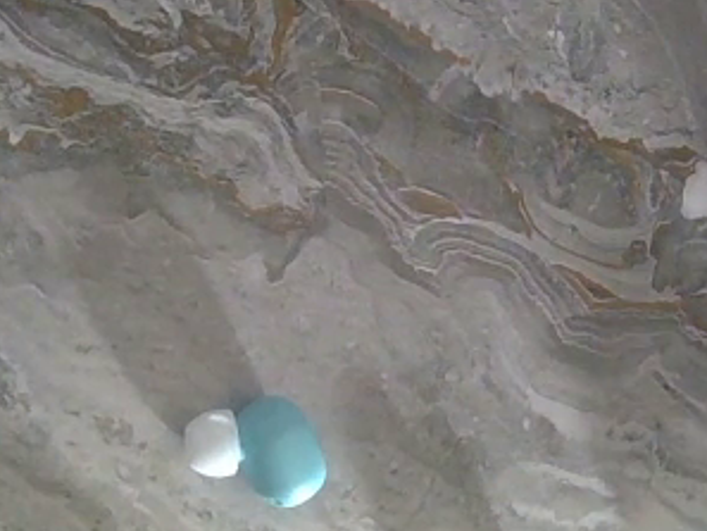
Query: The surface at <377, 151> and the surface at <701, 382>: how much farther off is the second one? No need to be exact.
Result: By about 5 cm.
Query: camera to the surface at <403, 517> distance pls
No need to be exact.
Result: 20 cm or so.
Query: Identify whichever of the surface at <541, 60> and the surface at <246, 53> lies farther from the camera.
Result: I'd go with the surface at <541, 60>.
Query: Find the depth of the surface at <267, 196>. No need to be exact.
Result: Around 19 cm.
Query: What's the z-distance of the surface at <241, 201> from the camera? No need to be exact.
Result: 19 cm from the camera.
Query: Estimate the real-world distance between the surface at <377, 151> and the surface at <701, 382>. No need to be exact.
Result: Close to 12 cm.
